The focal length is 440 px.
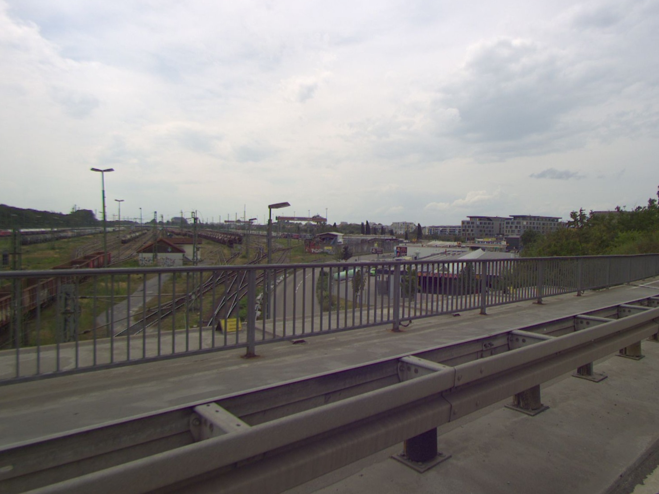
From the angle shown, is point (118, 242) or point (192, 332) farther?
point (118, 242)

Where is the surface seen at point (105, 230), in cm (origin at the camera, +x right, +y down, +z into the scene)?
(-1233, -87, 2548)

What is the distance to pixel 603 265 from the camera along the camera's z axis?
11.9 meters

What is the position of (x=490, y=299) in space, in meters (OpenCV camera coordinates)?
(3.62, 1.13, 9.68)

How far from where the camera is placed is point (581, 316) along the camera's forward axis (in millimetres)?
7672

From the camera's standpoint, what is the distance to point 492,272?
8.09m

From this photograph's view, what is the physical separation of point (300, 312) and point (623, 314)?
46.8m

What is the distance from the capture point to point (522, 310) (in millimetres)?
8227

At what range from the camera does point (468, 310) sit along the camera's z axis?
26.6 feet

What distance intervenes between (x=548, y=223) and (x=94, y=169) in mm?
27663

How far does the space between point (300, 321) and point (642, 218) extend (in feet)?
163

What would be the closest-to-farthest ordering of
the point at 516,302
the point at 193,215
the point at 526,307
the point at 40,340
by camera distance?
the point at 526,307, the point at 516,302, the point at 40,340, the point at 193,215

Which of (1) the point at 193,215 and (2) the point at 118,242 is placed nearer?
(1) the point at 193,215

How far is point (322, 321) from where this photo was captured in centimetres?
4637

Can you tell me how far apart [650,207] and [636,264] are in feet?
184

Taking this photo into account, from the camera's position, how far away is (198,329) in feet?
141

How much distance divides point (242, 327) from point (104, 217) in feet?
68.2

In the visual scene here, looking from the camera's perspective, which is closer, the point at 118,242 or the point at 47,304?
the point at 47,304

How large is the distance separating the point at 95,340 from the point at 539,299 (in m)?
38.9

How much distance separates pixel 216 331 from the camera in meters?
42.6

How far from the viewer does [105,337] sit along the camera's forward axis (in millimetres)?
39757

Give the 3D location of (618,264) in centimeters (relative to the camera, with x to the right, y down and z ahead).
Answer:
(881, 52, 1287)

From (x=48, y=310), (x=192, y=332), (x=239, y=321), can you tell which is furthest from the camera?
(x=239, y=321)
